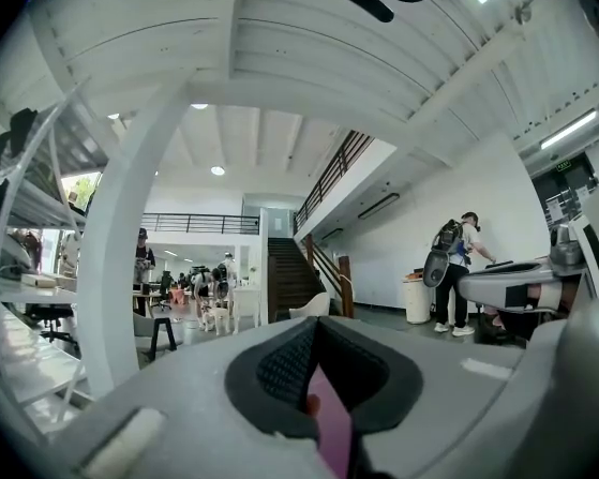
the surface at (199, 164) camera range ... 16.2 ft
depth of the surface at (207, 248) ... 17.7 ft
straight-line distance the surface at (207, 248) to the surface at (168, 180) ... 9.8 ft
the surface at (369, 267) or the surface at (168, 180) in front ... the surface at (369, 267)
